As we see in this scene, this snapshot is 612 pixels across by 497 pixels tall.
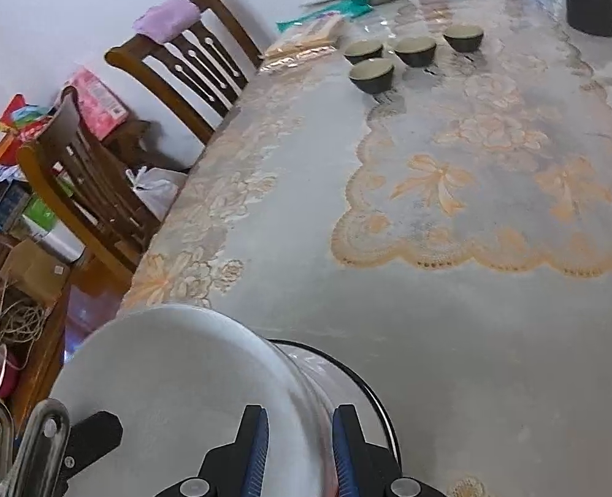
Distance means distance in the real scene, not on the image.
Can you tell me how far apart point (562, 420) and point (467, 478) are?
0.229 feet

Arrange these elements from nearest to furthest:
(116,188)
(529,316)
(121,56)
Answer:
(529,316) → (121,56) → (116,188)

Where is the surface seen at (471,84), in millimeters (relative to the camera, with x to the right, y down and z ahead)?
(200, -212, 404)

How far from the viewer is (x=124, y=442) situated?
0.14 metres

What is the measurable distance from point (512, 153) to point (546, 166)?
0.04 metres

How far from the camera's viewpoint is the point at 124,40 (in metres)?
1.28

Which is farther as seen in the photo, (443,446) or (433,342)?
(433,342)

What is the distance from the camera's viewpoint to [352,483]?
77 mm

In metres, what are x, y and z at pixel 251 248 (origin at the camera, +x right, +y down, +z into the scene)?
(-0.054, -0.001, 0.369)

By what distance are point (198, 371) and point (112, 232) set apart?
0.77 m

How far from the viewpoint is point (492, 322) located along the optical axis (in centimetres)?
23.0

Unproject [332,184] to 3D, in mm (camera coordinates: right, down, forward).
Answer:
(27, -66, 378)

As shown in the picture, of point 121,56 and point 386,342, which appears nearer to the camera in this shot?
point 386,342

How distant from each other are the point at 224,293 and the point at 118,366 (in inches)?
7.76

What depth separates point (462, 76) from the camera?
1.380 feet

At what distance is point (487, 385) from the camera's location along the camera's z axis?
207 mm

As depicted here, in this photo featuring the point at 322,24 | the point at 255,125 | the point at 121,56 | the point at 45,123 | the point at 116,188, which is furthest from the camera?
the point at 45,123

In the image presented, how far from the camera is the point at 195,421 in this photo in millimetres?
149

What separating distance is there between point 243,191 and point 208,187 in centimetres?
6.8

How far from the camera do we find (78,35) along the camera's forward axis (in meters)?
1.23

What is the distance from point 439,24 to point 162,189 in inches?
50.99

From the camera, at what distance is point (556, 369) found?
0.19 m

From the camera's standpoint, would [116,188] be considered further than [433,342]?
Yes
